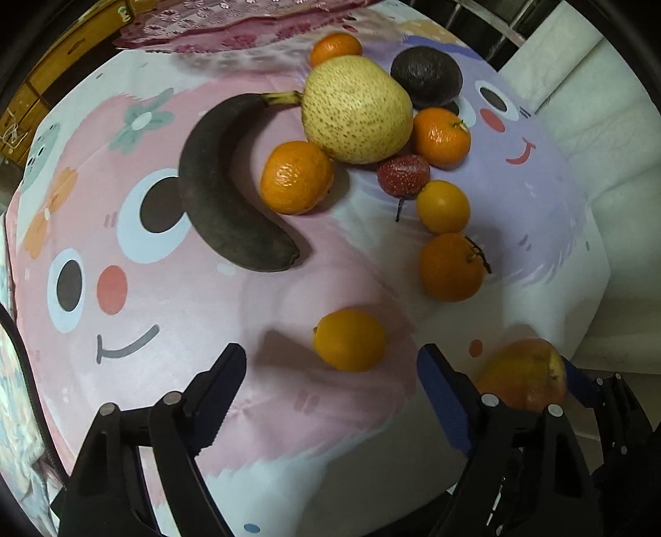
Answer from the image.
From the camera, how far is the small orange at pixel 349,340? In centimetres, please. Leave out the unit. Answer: 11.5
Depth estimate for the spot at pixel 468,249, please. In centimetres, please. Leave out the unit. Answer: 12.0
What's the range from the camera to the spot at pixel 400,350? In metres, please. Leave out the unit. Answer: 0.142
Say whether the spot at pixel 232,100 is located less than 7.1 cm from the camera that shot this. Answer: No.
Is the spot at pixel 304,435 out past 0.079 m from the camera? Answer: Yes.
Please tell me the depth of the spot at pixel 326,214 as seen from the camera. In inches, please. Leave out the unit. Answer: 5.8
